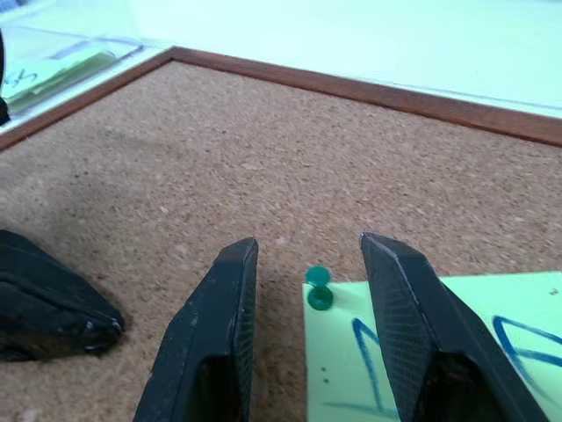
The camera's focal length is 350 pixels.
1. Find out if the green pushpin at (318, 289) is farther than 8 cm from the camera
yes
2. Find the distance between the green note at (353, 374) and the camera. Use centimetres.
Roughly 8.7 cm.
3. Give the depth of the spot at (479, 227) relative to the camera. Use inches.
Roughly 4.5 in from the viewpoint.
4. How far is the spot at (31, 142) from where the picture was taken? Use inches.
Estimated at 7.7 in.
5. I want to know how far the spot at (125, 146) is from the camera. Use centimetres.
Around 17.9 cm.
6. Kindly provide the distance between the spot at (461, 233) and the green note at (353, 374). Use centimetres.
roughly 5.9 cm
